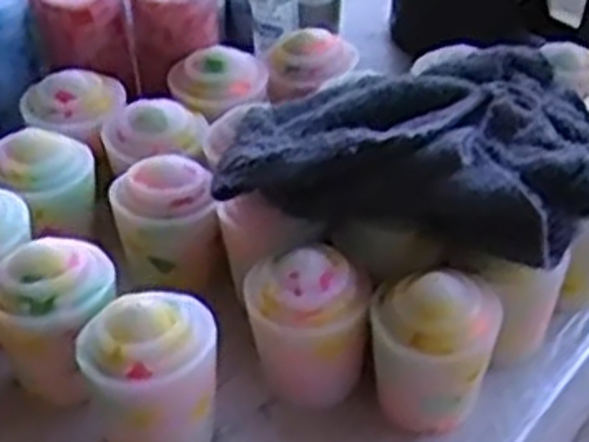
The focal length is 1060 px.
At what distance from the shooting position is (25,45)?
645mm

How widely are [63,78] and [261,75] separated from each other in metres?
0.11

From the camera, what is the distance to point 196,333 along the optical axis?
451mm

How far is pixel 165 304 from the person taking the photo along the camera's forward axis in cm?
45.0

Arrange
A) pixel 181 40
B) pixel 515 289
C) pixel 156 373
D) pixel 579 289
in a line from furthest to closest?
1. pixel 181 40
2. pixel 579 289
3. pixel 515 289
4. pixel 156 373

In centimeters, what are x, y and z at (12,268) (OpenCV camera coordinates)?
(-12.5, 2.1, 48.1)

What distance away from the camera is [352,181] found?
48.8cm

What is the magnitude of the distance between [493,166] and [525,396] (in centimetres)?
11.5

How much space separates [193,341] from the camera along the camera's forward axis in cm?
44.5

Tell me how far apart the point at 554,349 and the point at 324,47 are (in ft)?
0.76

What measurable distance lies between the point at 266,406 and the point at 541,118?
0.636ft

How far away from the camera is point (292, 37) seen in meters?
0.64

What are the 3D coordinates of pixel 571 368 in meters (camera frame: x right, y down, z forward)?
(0.140, 0.074, 0.524)

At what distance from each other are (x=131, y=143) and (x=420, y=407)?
221 millimetres

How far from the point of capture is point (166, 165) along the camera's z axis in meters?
0.55

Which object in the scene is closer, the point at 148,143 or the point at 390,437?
the point at 390,437

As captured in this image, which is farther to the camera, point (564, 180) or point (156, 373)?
point (564, 180)

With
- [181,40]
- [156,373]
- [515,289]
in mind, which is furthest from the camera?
[181,40]

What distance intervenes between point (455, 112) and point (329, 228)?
81mm

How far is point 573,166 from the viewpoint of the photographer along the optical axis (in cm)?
48.2

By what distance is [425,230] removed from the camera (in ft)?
1.60

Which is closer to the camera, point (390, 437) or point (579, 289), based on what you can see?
point (390, 437)

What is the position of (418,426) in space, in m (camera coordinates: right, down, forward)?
(0.058, 0.095, 0.485)
